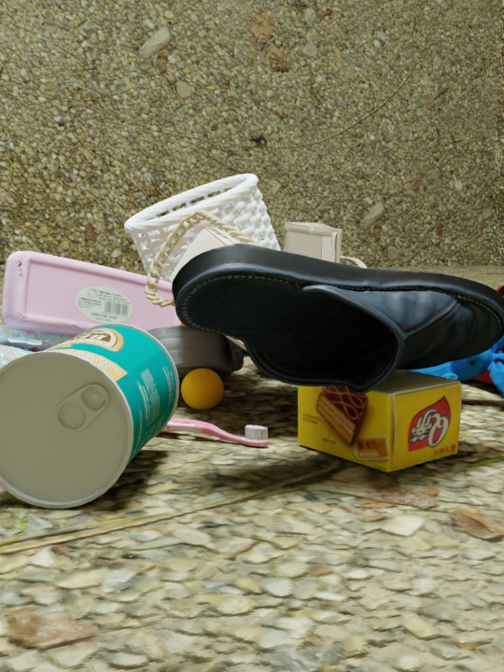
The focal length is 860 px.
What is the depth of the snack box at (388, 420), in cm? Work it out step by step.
Opposite edges: (297, 421), (460, 421)
True size ≈ 12.9 cm
Size in pixels = 460 - 297 = 163 px
Depth = focal length × true size / size in pixels = 860 × 12.9 / 163 = 68.1 cm
